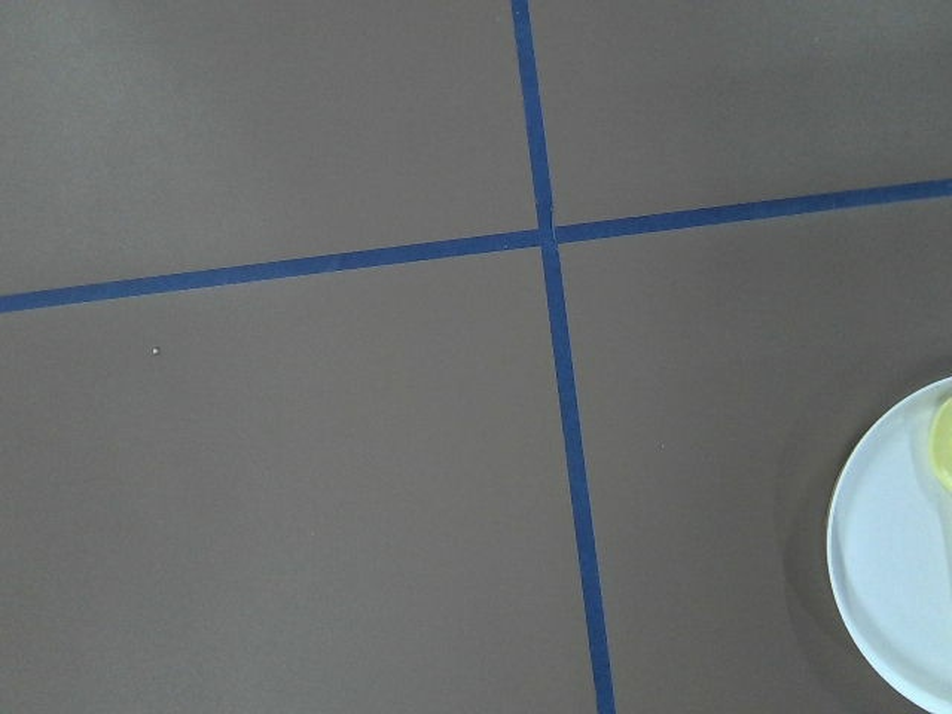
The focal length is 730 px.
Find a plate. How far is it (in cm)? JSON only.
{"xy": [890, 509], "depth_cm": 38.2}
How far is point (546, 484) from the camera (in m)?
0.415
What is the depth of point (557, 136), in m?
0.426
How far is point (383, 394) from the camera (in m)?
0.424
